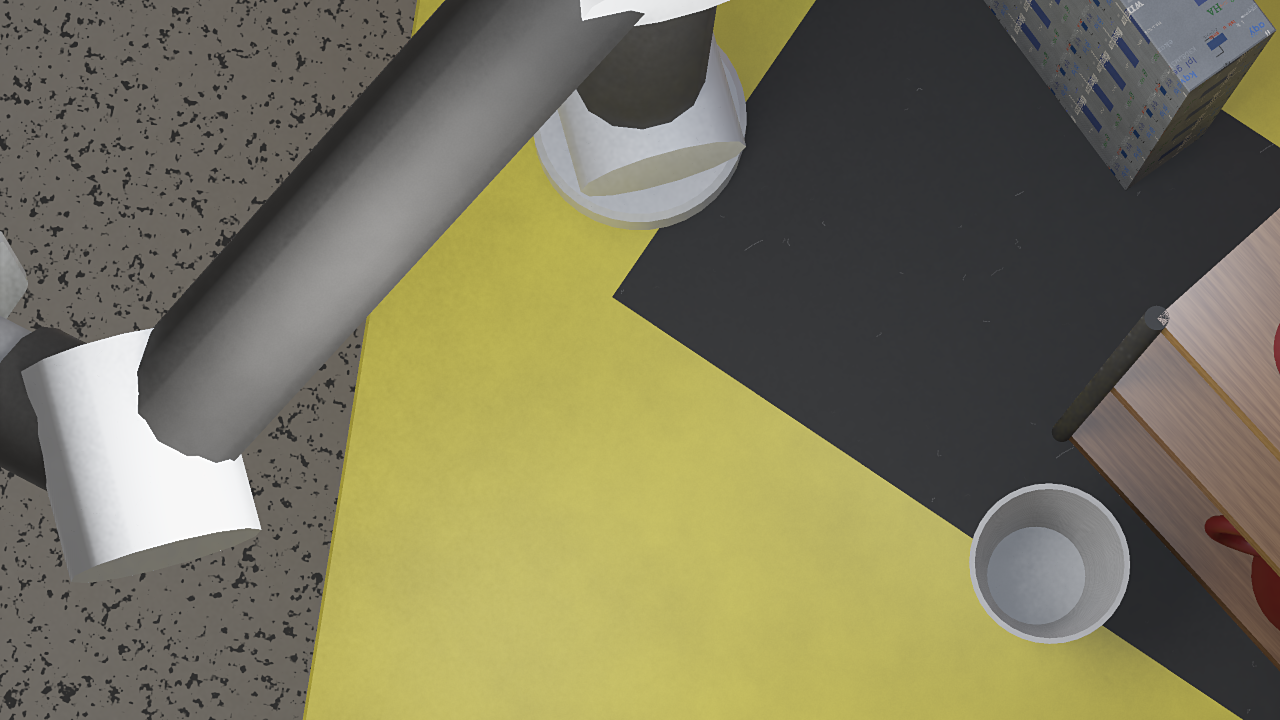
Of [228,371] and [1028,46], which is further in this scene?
[1028,46]

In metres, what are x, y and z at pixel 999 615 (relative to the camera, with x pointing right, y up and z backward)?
(0.197, -0.140, -2.212)

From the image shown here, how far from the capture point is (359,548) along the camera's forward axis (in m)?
2.281

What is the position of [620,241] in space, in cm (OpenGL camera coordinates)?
(-1.1, 6.8, -230.5)

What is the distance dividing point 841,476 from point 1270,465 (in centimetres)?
30.8

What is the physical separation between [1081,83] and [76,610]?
111.9 cm

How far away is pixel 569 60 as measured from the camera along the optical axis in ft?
5.875

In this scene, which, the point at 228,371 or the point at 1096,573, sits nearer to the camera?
the point at 228,371

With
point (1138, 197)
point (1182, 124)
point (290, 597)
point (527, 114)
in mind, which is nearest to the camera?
point (527, 114)

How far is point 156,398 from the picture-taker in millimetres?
1869

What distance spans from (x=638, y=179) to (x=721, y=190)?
0.118m

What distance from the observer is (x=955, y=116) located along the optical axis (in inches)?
91.10

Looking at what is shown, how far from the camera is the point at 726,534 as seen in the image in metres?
2.281

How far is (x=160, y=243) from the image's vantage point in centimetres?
310.0

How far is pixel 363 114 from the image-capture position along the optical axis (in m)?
1.820

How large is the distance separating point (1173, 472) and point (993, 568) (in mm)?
115

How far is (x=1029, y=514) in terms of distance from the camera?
7.381 feet
